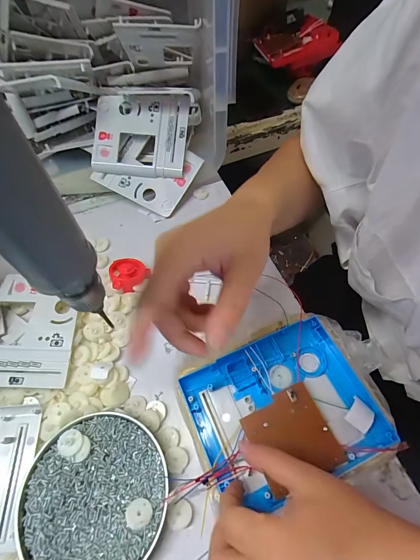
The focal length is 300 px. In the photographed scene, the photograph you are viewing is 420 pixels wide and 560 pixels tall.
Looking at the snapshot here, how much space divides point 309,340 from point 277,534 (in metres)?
0.174

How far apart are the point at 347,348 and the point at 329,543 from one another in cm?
18.0

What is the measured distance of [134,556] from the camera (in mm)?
254

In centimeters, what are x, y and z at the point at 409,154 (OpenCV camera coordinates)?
(16.0, -10.0, 23.8)

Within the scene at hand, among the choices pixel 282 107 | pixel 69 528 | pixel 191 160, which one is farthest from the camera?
pixel 282 107

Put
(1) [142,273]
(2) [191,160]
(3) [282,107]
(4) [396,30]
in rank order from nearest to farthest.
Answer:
(4) [396,30], (1) [142,273], (2) [191,160], (3) [282,107]

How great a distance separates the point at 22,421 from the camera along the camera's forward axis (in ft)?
1.024

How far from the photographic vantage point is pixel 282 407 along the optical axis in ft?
0.935

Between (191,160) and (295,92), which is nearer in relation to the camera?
(191,160)

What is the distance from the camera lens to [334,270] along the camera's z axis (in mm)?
498

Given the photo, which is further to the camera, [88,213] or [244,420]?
[88,213]

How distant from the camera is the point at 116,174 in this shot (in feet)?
1.551

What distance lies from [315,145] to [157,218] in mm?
264

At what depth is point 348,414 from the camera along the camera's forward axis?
275 mm

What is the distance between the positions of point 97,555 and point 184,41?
0.643 m

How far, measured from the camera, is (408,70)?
216mm

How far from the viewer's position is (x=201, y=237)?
0.679ft

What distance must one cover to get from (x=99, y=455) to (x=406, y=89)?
1.354 feet

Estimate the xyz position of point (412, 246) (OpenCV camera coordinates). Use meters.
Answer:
(0.174, -0.029, 0.255)

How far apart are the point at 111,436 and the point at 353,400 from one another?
239 millimetres

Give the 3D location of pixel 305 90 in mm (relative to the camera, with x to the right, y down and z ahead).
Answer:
(196, -391, 613)

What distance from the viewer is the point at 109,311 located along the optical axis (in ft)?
1.246

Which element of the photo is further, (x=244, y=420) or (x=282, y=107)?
(x=282, y=107)
